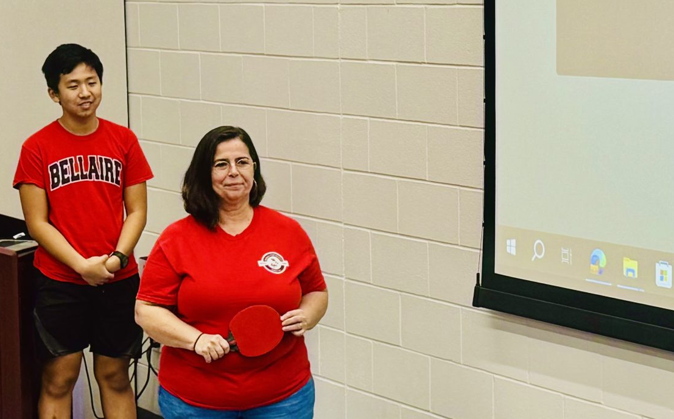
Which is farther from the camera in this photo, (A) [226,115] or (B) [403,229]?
(A) [226,115]

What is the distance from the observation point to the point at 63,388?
585cm

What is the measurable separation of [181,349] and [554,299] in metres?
1.15

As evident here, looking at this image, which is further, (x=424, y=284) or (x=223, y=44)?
(x=223, y=44)

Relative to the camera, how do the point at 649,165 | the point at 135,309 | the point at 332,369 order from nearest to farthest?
the point at 649,165 < the point at 135,309 < the point at 332,369

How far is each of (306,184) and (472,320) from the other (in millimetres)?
1152

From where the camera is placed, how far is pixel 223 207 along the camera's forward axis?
4.39 metres

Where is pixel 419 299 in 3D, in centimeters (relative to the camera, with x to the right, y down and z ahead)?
(29, 32, 517)

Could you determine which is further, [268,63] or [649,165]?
[268,63]

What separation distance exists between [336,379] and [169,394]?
4.88ft

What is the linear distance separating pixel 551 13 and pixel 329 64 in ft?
4.35

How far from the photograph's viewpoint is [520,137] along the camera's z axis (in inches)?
181

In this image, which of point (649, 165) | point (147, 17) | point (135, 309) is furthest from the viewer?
point (147, 17)

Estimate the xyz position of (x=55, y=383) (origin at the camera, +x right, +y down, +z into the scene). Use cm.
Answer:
(-110, 69, 584)

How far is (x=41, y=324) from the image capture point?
5754 millimetres

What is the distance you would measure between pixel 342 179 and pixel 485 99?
965 millimetres

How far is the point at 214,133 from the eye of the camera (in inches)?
173

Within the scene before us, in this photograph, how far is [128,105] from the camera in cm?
695

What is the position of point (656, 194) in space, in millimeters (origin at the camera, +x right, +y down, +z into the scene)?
(900, -45, 4052)

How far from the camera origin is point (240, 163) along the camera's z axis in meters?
4.35

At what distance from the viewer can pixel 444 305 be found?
5.04 meters

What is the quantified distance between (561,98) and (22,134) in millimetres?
3144

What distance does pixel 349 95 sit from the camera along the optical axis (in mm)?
5483
